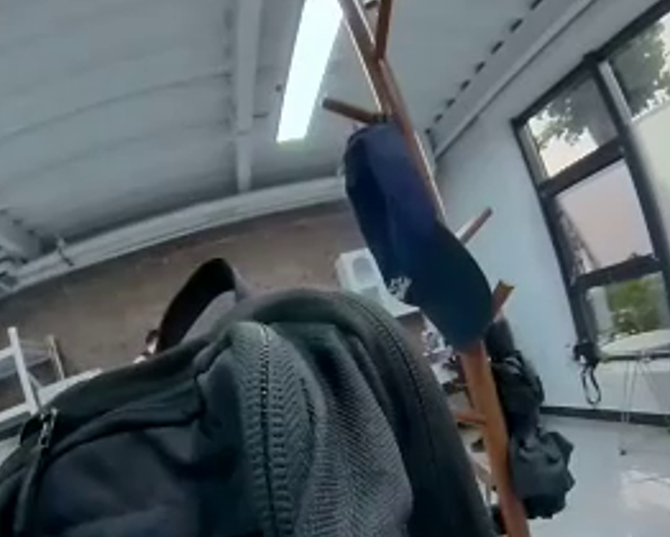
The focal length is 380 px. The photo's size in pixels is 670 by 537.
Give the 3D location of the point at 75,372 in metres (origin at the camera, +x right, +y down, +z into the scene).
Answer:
(-2.224, 0.739, 2.928)

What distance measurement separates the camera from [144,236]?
305.6 cm

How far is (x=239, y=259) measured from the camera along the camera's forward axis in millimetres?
3432

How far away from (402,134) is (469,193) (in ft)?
11.120

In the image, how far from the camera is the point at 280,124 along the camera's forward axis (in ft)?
7.957

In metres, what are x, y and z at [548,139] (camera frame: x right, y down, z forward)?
(1.633, -1.107, 2.897)

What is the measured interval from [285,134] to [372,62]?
2.127 meters

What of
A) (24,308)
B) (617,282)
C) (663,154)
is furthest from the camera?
(24,308)

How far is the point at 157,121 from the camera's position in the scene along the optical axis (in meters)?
2.492

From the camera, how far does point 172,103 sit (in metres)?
2.395

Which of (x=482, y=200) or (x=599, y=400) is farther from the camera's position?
(x=482, y=200)

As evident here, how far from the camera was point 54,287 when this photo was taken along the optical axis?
308.4 centimetres

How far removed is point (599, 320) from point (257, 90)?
2.934m

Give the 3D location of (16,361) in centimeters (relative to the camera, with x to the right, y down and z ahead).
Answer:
(-224.3, 48.8, 229.4)

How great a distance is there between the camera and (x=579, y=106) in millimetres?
2556

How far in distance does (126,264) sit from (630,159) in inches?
152.36

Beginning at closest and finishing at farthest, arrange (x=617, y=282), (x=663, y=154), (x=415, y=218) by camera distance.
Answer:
1. (x=415, y=218)
2. (x=663, y=154)
3. (x=617, y=282)

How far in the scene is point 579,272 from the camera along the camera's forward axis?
2774 mm

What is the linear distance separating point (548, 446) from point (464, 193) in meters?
3.532

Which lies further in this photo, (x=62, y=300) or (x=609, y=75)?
(x=62, y=300)

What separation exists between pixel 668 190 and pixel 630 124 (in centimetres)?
51.3

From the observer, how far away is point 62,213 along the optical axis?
9.532 feet

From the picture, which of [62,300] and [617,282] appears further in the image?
[62,300]
